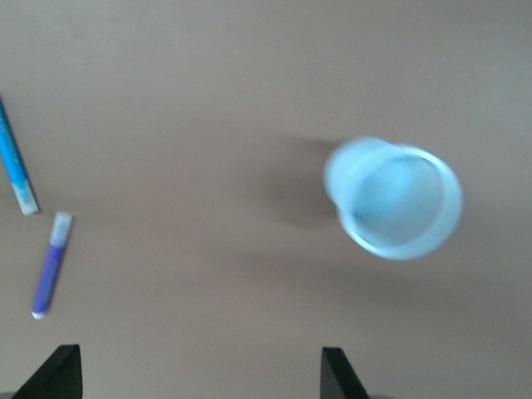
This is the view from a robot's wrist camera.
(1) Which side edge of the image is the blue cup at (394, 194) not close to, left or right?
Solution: Left
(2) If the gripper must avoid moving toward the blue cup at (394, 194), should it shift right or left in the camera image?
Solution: Left
